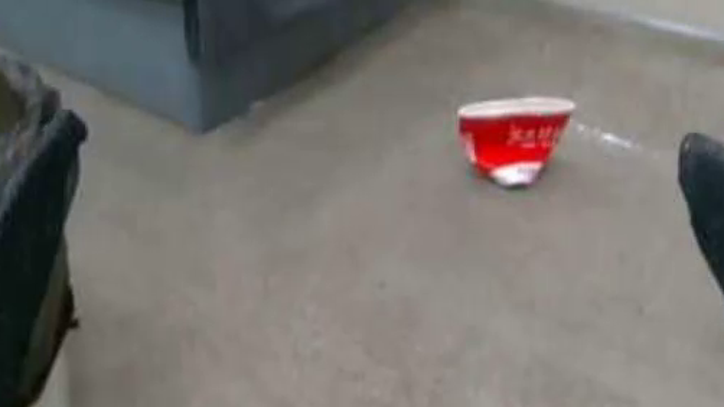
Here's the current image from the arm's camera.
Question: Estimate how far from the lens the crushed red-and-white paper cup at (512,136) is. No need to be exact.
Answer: About 965 mm.

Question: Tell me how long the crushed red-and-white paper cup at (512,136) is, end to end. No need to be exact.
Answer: About 130 mm.

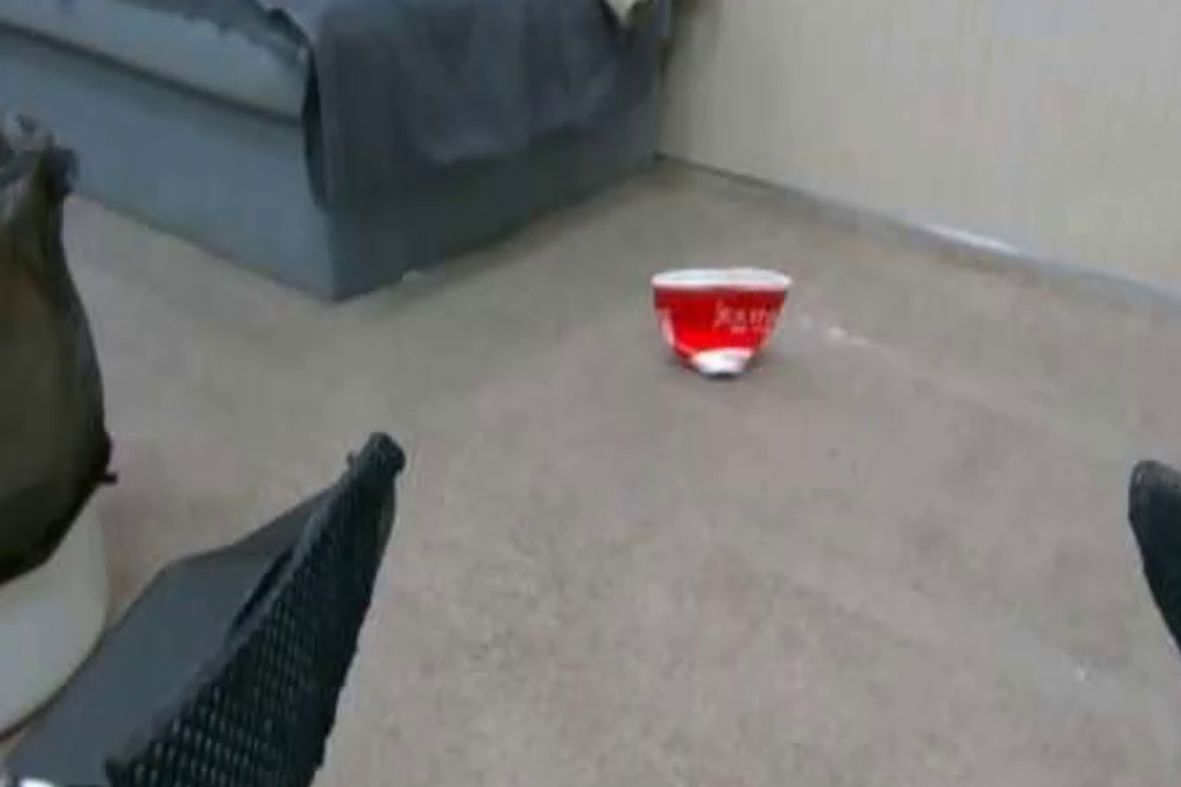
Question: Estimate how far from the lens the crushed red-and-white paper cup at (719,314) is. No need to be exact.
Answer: About 976 mm.

